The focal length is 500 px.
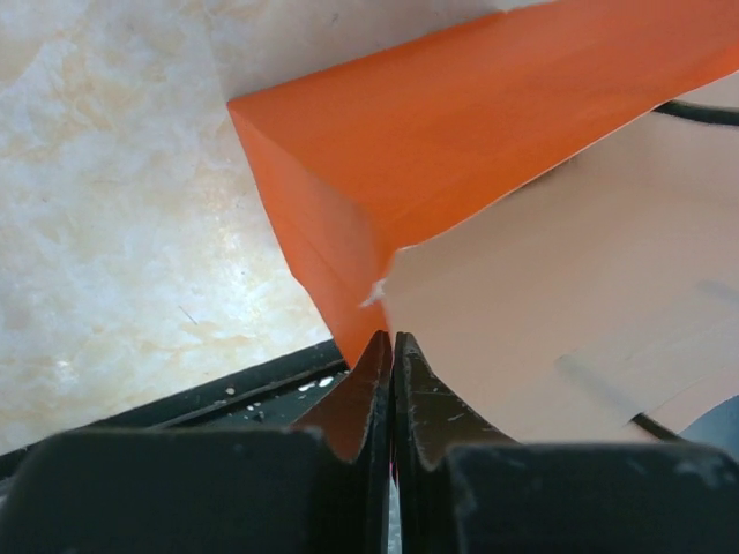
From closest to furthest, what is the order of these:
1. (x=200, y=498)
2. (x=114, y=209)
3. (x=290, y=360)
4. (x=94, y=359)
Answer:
1. (x=200, y=498)
2. (x=114, y=209)
3. (x=94, y=359)
4. (x=290, y=360)

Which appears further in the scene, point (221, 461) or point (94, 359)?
point (94, 359)

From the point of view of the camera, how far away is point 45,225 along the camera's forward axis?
31.7 centimetres

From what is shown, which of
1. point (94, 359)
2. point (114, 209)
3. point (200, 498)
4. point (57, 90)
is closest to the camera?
point (200, 498)

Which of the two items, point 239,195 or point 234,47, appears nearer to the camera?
point 234,47

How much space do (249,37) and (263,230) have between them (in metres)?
0.126

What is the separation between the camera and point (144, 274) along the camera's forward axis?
1.140 feet

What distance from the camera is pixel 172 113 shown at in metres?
0.317

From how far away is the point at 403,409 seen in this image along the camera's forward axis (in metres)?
0.090

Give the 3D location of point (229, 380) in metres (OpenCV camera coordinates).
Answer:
(-0.111, 0.082, 0.401)

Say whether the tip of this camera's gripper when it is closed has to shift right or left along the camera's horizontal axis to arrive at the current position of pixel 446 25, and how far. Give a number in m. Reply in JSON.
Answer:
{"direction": "right", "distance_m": 0.047}

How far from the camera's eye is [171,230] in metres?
0.342

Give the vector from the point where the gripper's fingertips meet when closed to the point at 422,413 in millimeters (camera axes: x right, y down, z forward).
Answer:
(1, 4, -65)

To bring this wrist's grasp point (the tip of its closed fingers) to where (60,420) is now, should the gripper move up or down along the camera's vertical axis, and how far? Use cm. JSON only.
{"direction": "down", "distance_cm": 8.4}

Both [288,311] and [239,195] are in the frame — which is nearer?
[239,195]

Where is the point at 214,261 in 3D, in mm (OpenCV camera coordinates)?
(-110, -11, 360)

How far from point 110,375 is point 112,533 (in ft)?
1.246

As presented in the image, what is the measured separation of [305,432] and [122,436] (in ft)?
0.040

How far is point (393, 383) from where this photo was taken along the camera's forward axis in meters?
0.104

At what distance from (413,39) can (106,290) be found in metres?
0.269

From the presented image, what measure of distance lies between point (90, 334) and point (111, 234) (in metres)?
0.073

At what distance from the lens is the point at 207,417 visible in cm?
40.4

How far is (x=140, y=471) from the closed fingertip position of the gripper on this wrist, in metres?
0.119

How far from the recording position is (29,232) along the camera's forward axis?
0.315 m

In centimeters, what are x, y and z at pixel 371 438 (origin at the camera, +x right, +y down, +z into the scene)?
(0.0, 2.3, 7.3)

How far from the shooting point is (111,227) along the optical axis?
1.082 ft

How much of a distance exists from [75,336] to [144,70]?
0.597ft
